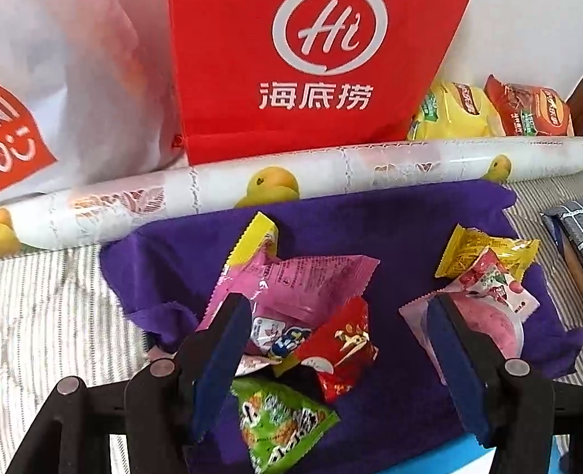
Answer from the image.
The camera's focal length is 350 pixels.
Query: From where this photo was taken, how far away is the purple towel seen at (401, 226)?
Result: Depth: 30.4 cm.
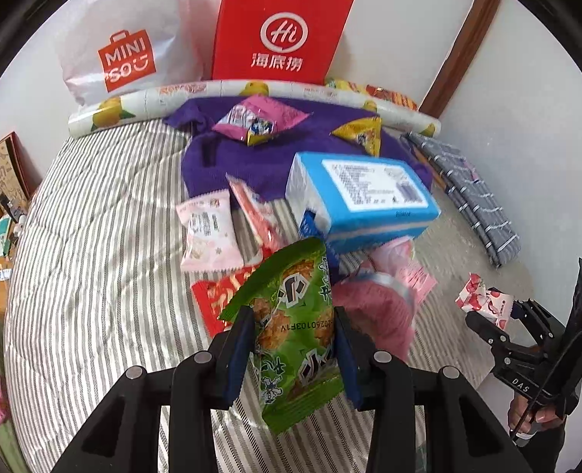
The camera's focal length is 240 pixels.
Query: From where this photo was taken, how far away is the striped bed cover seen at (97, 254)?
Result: Depth: 16.8 cm.
